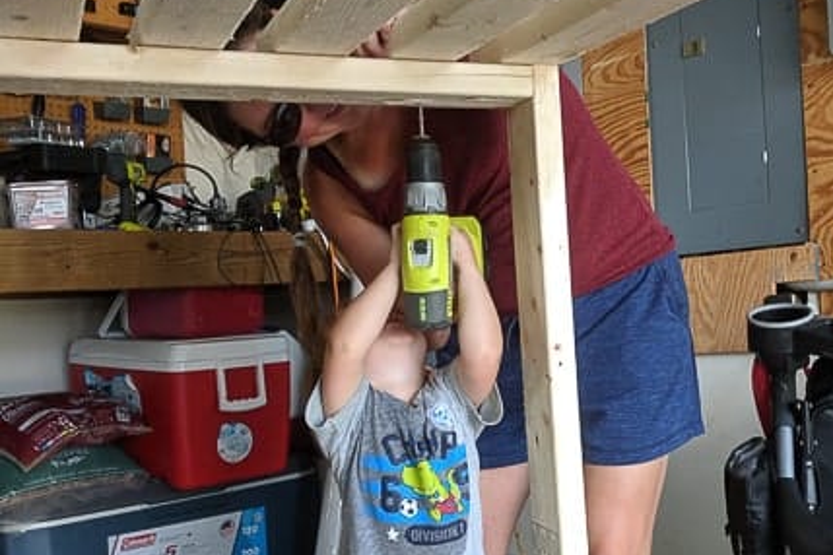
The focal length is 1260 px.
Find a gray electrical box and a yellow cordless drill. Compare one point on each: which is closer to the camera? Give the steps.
Gray electrical box: at (729, 119), depth ≈ 256.3 cm
Yellow cordless drill: at (430, 237), depth ≈ 160.2 cm
Compare the depths: 160.2 < 256.3
Closer: yellow cordless drill
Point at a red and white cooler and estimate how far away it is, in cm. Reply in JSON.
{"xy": [200, 402], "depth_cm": 283.0}
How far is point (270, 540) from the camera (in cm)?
302.3
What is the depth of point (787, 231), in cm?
247.5
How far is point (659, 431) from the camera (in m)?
1.865
